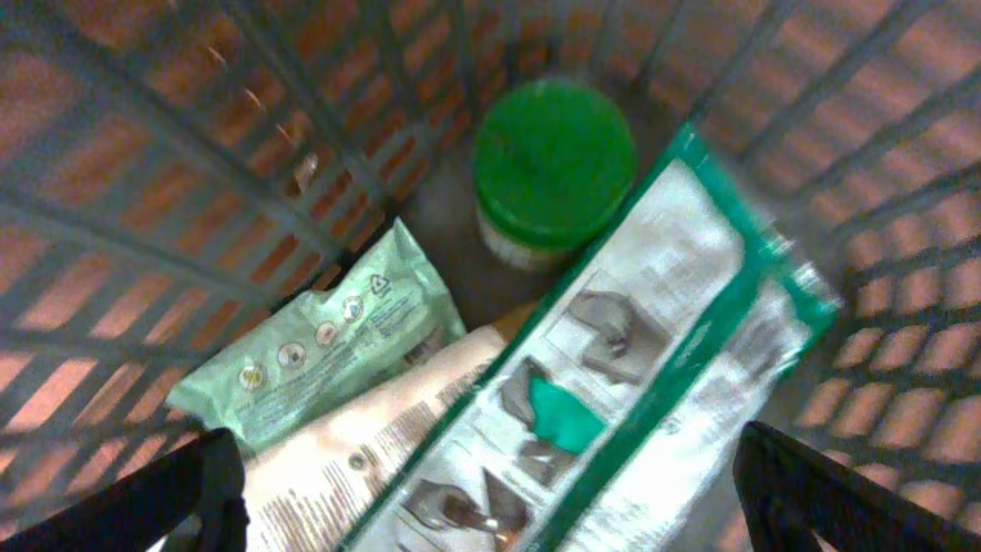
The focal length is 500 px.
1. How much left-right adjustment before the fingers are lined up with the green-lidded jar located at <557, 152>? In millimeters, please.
Right 28 millimeters
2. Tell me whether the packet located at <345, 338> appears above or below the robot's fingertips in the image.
Above
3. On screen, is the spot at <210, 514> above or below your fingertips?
Below
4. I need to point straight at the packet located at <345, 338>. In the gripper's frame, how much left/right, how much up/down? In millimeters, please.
Left 71 millimeters; down 61 millimeters
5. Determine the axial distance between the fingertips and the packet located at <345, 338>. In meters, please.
0.134 meters
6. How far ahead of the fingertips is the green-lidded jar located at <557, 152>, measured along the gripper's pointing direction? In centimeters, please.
14.1 centimeters
